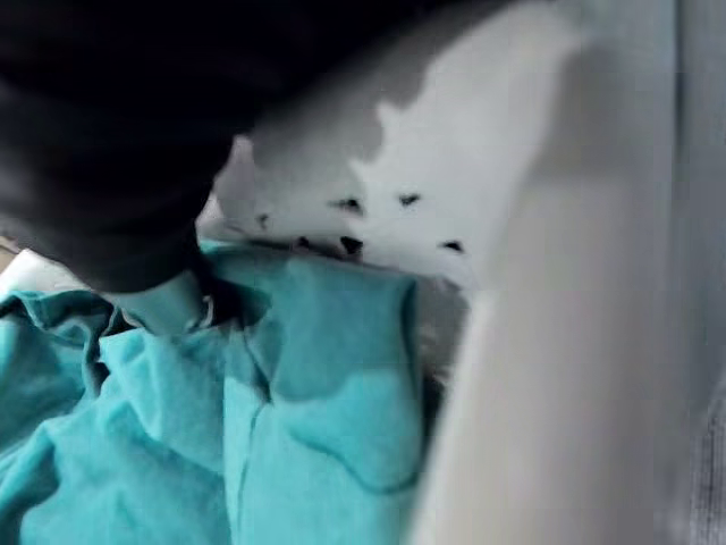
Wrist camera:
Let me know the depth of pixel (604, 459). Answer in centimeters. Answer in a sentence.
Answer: The depth of pixel (604, 459) is 9.7 cm.
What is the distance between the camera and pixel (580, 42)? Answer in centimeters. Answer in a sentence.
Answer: In camera coordinates, pixel (580, 42) has a depth of 9.5 cm.
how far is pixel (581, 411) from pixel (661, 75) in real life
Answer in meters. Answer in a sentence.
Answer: The actual distance between pixel (661, 75) and pixel (581, 411) is close to 0.097 m.
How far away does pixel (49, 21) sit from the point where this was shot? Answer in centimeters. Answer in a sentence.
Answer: Pixel (49, 21) is at a depth of 7.5 cm.
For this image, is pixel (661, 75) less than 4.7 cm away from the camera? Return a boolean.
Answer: False
